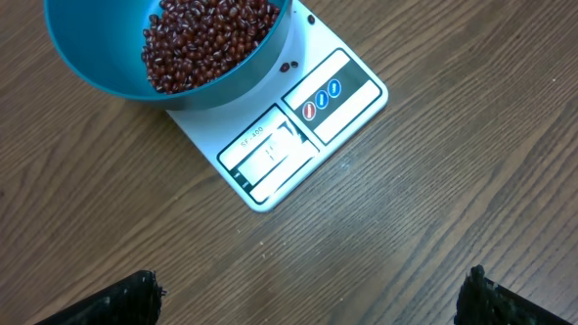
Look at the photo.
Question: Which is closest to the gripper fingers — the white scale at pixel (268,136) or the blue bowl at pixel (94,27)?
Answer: It's the white scale that's closer.

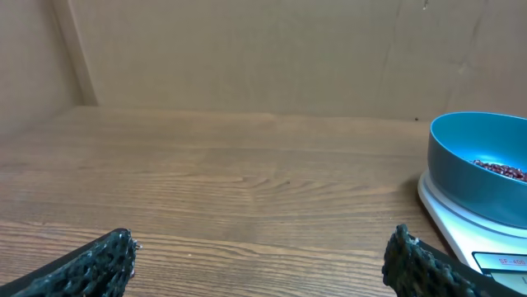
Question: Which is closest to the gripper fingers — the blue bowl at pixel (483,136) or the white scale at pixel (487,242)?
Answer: It's the white scale that's closer.

